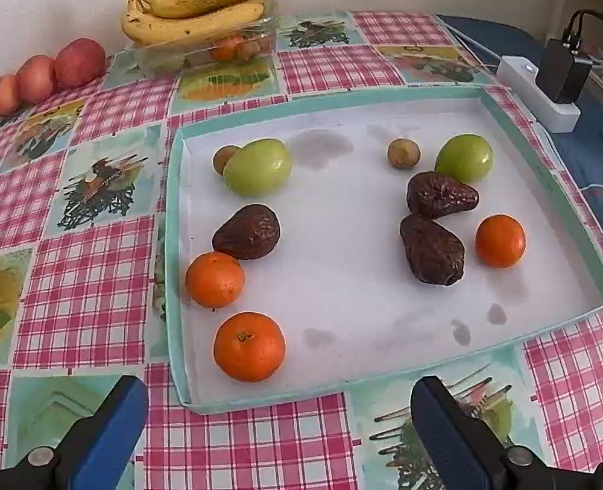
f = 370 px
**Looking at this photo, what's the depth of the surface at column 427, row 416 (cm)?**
9.3 centimetres

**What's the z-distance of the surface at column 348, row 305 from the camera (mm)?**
226 millimetres

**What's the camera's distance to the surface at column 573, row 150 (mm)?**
304 millimetres

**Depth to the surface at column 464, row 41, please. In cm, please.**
43.6 centimetres

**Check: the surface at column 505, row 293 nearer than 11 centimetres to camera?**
no

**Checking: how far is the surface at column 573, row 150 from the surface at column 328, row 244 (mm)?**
293 millimetres

